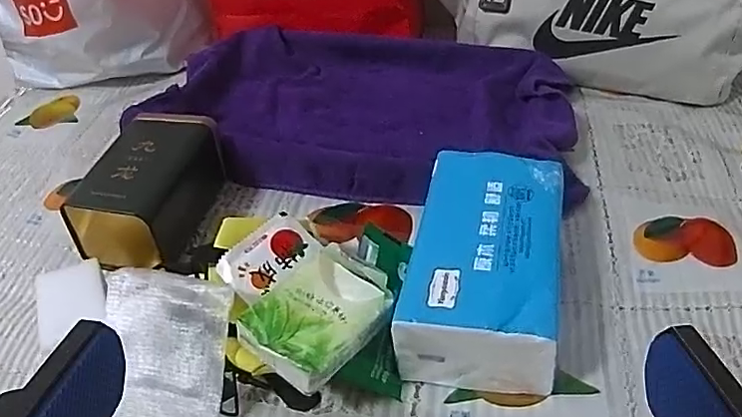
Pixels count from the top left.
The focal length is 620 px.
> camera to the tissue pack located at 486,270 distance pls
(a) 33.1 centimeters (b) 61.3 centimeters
(a)
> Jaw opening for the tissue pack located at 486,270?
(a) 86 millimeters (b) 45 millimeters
(a)
